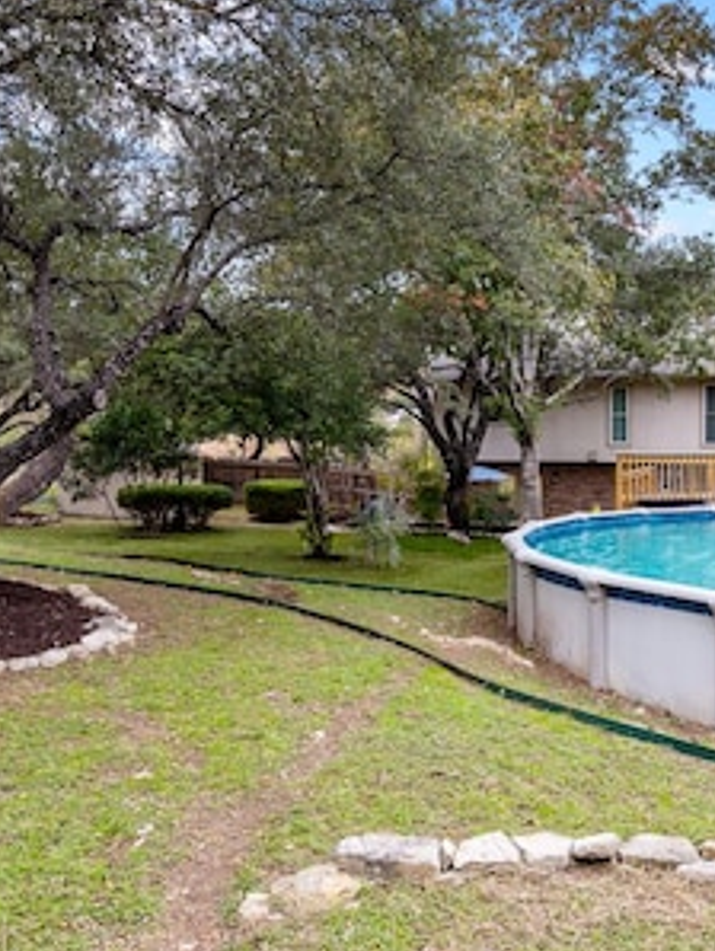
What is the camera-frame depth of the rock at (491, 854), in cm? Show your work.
Edge pixels: (452, 860), (520, 852)
Real size across the view ≈ 27.2 cm
Apparent size = √((520 − 452)² + (860 − 852)²) = 68 px
Focal length ≈ 970 px
Distance = focal length × real size / apparent size = 970 × 27.2 / 68 = 388.0 cm
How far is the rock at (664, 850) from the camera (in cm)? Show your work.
Edge pixels: (618, 848), (699, 854)
Real size across the view ≈ 32.9 cm
Apparent size = √((699 − 618)² + (854 − 848)²) = 81 px
Distance = focal length × real size / apparent size = 970 × 32.9 / 81 = 394.0 cm
